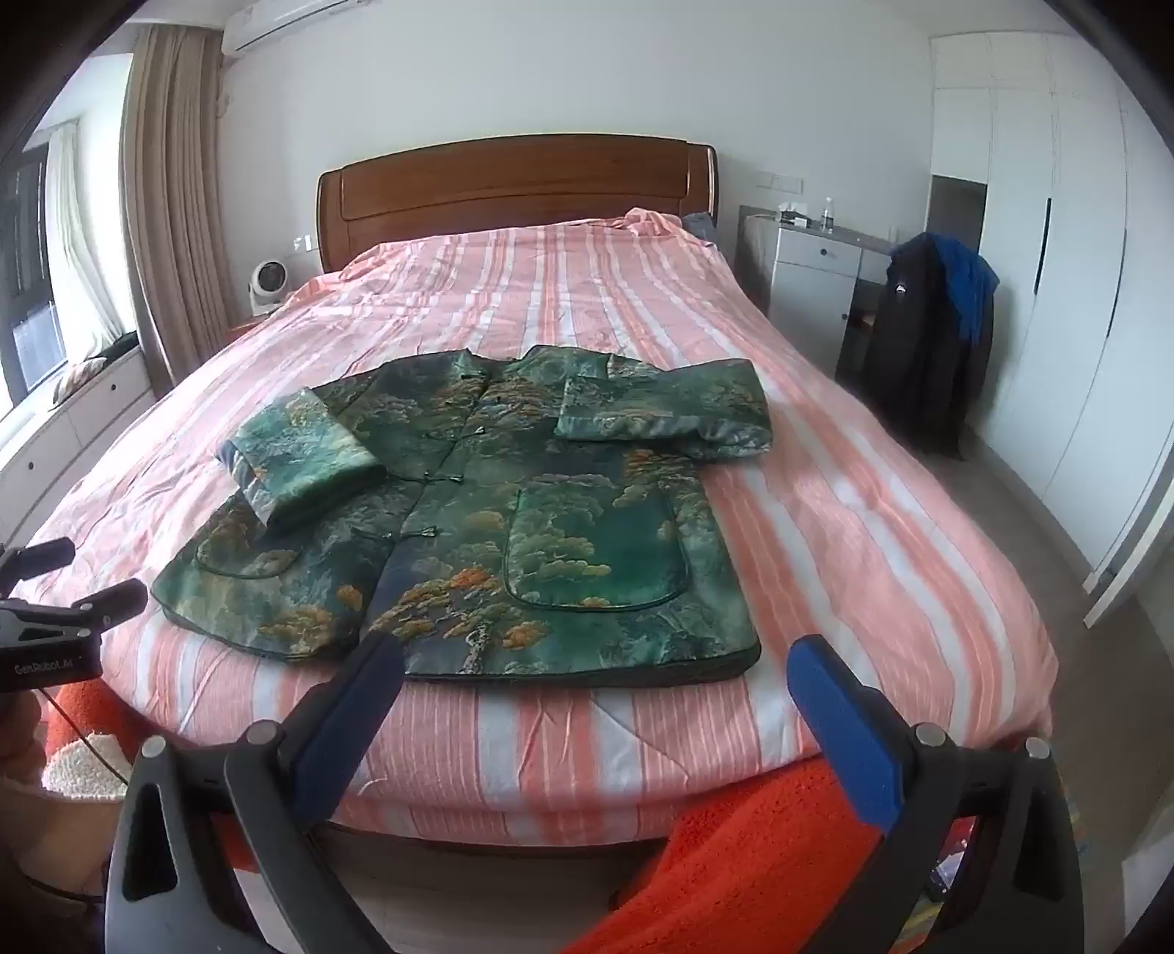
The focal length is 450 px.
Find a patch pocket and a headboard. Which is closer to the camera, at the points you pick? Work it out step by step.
Patch pocket: at (585, 544), depth ≈ 37.4 cm
Headboard: at (511, 180), depth ≈ 157.5 cm
Depths: 37.4 < 157.5
Answer: patch pocket
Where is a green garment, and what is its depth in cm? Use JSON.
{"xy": [511, 551], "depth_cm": 36.5}
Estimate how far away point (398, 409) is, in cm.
61.1
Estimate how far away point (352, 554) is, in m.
0.360
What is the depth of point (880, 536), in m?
0.431
